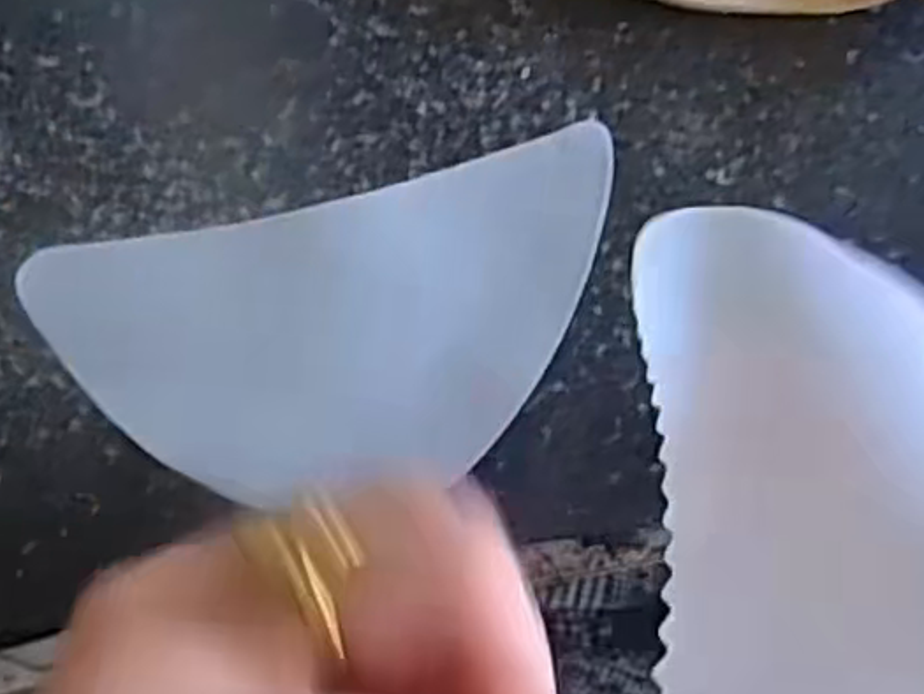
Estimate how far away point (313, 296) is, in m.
0.267
